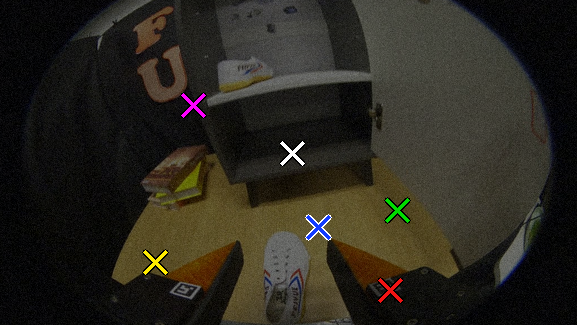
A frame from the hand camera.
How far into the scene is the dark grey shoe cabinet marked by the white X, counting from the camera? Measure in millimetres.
460
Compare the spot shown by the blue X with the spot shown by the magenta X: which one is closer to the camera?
spot shown by the blue X
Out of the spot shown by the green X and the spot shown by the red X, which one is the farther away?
spot shown by the green X
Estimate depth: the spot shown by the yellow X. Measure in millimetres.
313
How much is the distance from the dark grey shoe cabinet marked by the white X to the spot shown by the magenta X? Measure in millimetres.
587
